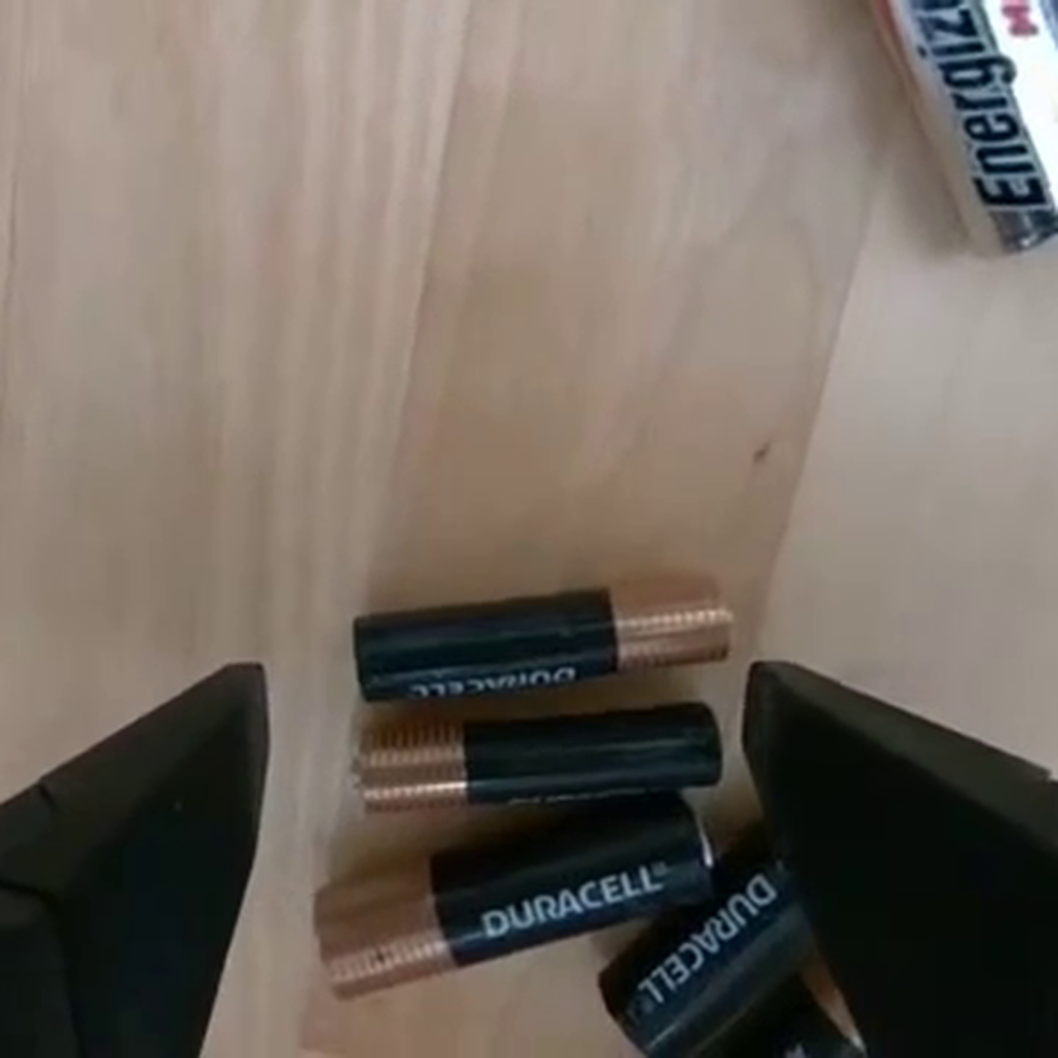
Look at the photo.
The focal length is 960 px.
From the camera's view, can you rule out the dark battery at x=636, y=750 being to the right of the silvery battery at x=1009, y=101? yes
From the camera's viewpoint, should the dark battery at x=636, y=750 be moved left or right to close the sideways gap to the silvery battery at x=1009, y=101? right
Zoomed in at the top of this image and scrolling down, which of the silvery battery at x=1009, y=101 or the dark battery at x=636, y=750 comes into view first? the silvery battery
